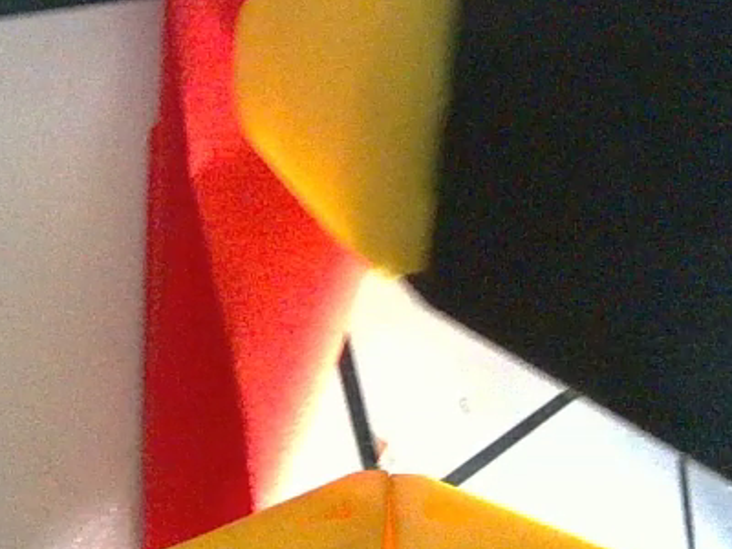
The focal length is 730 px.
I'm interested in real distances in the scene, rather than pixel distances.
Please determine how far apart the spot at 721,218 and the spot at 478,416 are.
about 0.103 metres

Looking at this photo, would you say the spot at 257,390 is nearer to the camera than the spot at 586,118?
no

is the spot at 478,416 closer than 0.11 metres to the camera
no

